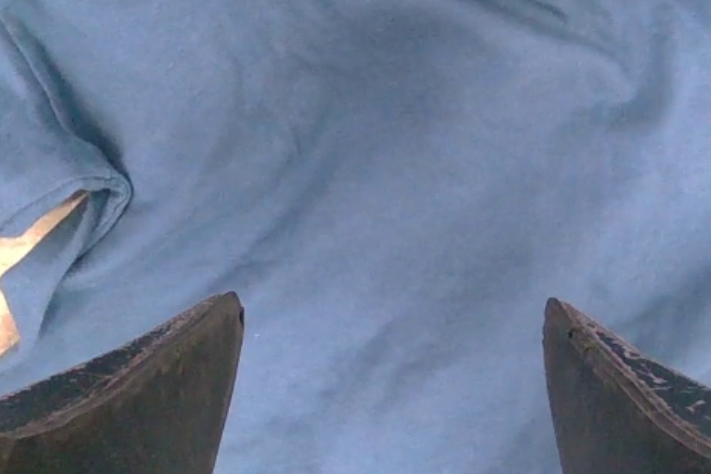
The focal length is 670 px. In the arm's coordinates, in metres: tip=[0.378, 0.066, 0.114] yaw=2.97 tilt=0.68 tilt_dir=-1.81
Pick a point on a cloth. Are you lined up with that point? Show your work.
Cloth: at (421, 94)
Spot straight below the gripper: (387, 227)
Offset right in the picture ≈ 0.011 m
Offset up in the picture ≈ 0.048 m
Picture right, in the arm's axes = (cos(yaw), sin(yaw)) = (cos(2.97), sin(2.97)) = (-0.985, 0.171)
Picture up, in the arm's axes = (-sin(yaw), cos(yaw)) = (-0.171, -0.985)
Move = offset right × picture right + offset up × picture up = 0.011 × (-0.985, 0.171) + 0.048 × (-0.171, -0.985) = (-0.019, -0.045) m
Target = tip + move = (0.378, 0.066) + (-0.019, -0.045) = (0.359, 0.021) m
Distance to move = √((-0.019)² + (-0.045)²) = 0.049 m
Lined up (within 0.02 m)? 0.049 ≥ 0.02, so no
